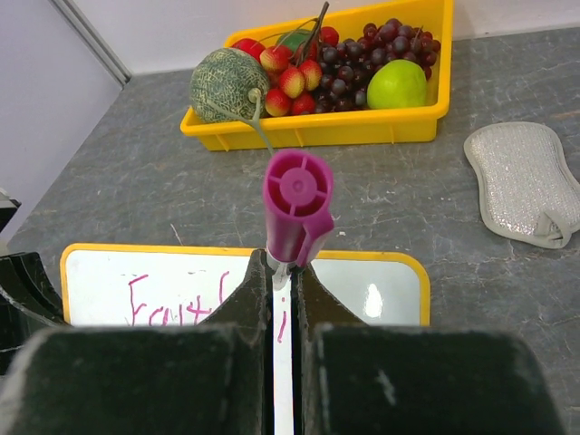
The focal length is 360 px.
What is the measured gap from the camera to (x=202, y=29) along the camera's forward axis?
2.264ft

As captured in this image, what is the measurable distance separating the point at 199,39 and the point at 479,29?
1.667 feet

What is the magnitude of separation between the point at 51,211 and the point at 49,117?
0.234 metres

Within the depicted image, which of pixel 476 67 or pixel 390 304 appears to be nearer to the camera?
pixel 390 304

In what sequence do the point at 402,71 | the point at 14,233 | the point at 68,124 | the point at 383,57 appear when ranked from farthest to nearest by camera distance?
the point at 68,124
the point at 14,233
the point at 383,57
the point at 402,71

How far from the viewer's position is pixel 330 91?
0.491m

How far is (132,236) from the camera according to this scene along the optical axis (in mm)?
530

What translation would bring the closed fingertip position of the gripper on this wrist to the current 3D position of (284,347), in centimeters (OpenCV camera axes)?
(-0.1, 7.3, 10.0)

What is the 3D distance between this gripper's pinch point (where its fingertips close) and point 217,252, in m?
0.124

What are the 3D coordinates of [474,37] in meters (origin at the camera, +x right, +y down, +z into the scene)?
(0.279, -0.271, 0.525)

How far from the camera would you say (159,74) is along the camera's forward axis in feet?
2.589

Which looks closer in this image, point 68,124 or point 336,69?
point 336,69

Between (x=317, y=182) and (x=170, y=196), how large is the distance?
522mm

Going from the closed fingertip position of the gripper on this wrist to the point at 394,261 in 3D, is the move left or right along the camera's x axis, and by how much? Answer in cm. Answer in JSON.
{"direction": "right", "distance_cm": 6.8}

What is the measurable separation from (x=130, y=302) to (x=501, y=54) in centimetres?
55.2

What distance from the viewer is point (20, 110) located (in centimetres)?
68.8

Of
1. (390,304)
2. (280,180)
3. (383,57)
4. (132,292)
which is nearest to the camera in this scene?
(280,180)

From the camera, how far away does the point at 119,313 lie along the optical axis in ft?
0.963

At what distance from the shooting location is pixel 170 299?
278 mm

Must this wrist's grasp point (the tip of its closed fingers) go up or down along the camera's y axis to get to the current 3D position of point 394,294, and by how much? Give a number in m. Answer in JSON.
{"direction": "down", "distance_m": 0.030}

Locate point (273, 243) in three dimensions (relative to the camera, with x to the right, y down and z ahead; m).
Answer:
(-0.004, 0.006, 0.086)

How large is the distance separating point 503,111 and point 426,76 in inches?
4.31

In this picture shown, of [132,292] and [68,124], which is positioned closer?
[132,292]

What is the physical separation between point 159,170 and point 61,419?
60.9 centimetres

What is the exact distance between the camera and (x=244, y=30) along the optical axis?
2.068 feet

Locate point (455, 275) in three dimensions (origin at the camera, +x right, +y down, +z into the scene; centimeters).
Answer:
(16.3, 5.6, 34.5)

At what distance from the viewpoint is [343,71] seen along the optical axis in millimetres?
473
